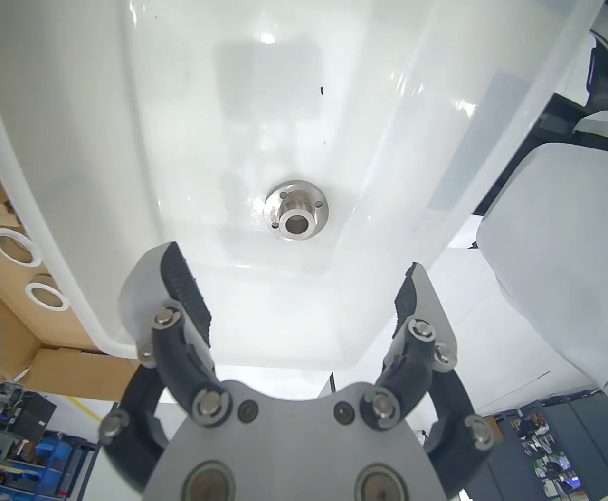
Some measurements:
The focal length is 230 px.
(1) Give me the range from the camera to the metal flanged bushing at (296, 211). Answer in centimetres.
Solution: It's about 17.7 cm away.
(2) For a 9 cm opening, is the metal flanged bushing at (296, 211) narrow enough?
Solution: yes
